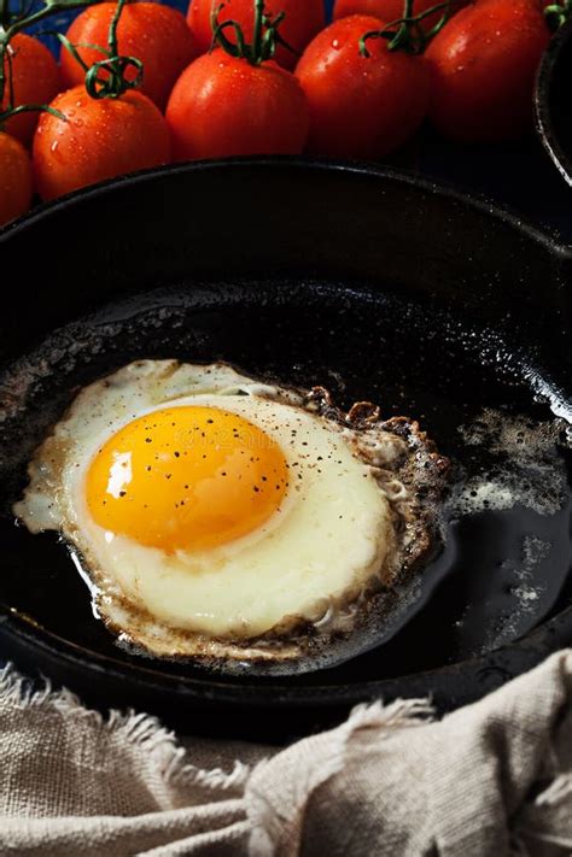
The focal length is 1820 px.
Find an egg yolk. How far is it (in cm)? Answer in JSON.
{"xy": [187, 479], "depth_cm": 43.7}
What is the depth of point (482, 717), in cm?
37.6
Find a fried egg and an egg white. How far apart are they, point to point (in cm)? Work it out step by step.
Fried egg: pixel (228, 509), depth ≈ 43.2 cm
Egg white: pixel (235, 570), depth ≈ 42.7 cm
Offset in the image plane ≈ 1.4 cm
Depth offset = 43.2 − 42.7 = 0.5 cm
Total distance = √(offset in the image plane² + depth offset²) = √(1.4² + 0.5²) = 1.5 cm
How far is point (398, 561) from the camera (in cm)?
43.7
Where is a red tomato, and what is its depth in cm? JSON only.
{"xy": [361, 92], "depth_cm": 55.1}
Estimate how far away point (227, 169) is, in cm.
51.4
